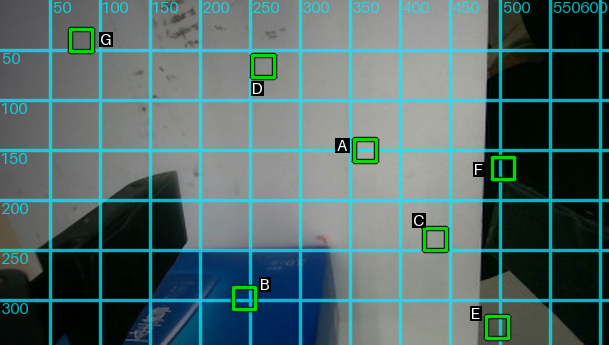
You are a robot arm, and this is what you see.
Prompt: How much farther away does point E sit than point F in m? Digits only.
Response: 0.751

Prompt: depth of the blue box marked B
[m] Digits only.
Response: 0.244

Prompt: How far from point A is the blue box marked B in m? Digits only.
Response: 0.156

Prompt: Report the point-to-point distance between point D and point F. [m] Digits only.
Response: 0.317

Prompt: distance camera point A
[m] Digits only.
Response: 0.270

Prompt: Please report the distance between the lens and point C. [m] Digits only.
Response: 0.287

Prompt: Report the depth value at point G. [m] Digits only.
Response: 0.274

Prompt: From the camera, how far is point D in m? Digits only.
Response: 0.259

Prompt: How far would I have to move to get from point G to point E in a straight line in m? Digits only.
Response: 1.422

